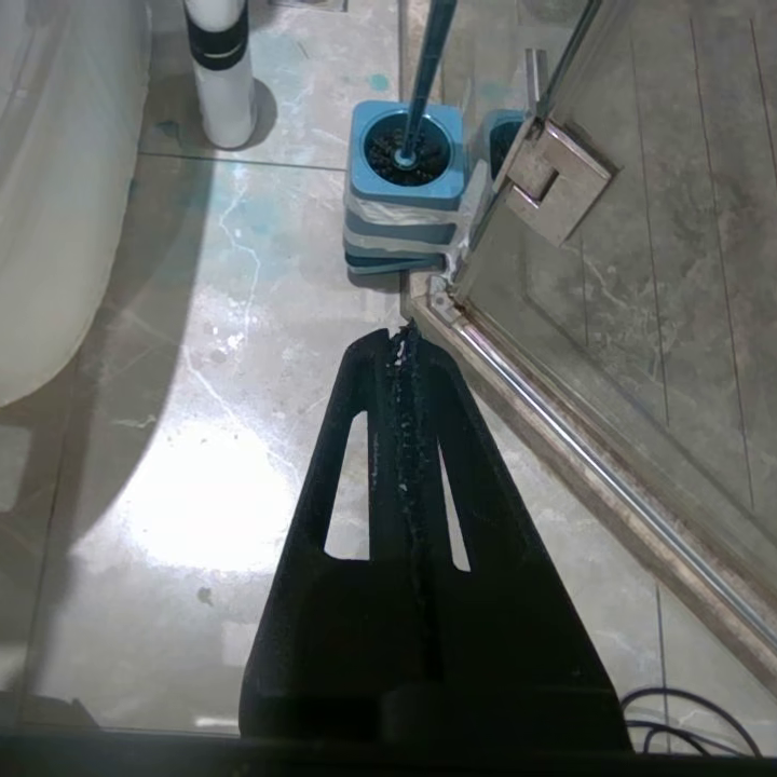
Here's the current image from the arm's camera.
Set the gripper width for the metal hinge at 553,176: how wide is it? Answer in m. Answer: For the metal hinge at 553,176, the width is 0.066 metres.
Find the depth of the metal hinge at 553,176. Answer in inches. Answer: The camera sees the metal hinge at 553,176 at a depth of 18.1 inches.
